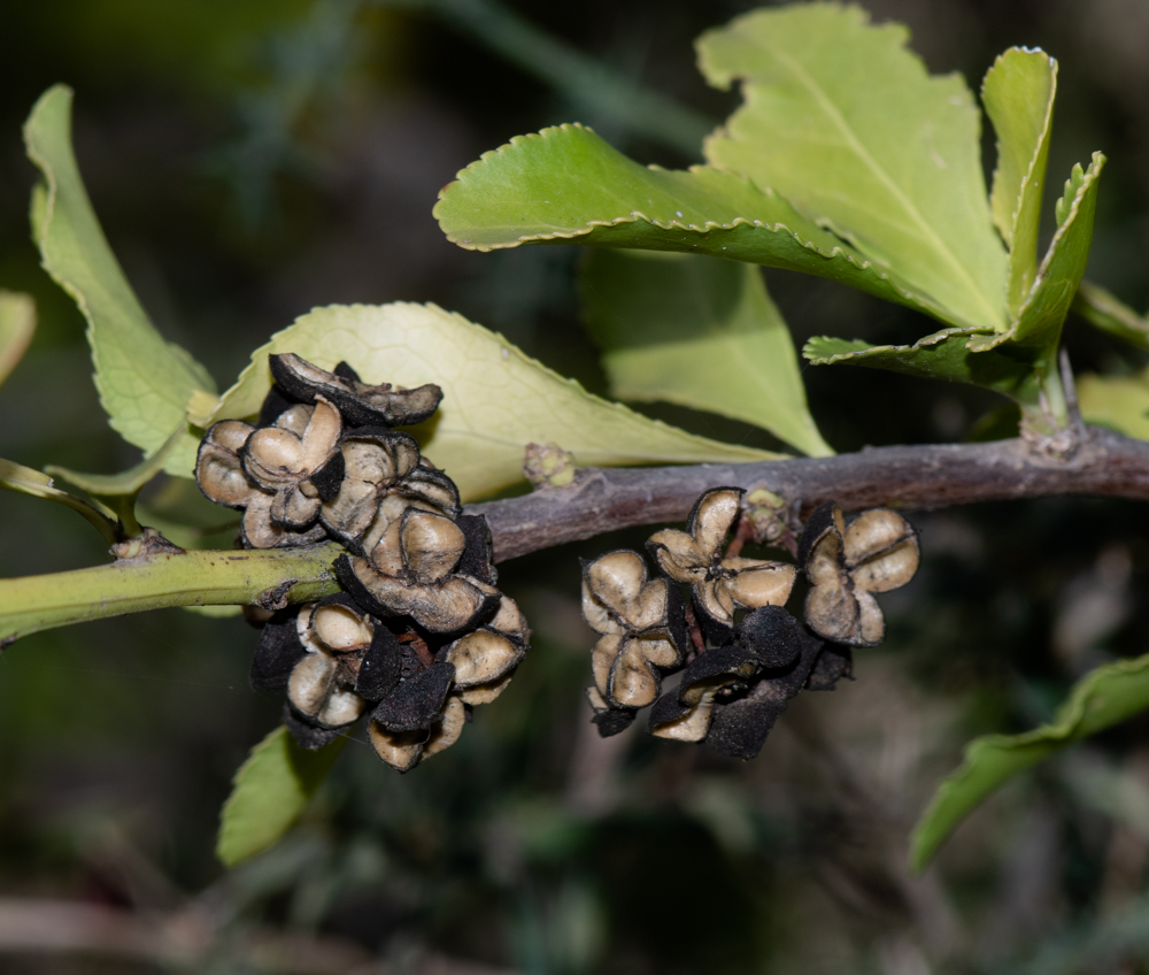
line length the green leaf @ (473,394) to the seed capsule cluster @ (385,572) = 20 millimeters
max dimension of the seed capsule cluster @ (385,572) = 28 millimeters
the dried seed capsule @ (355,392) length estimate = 11 millimeters
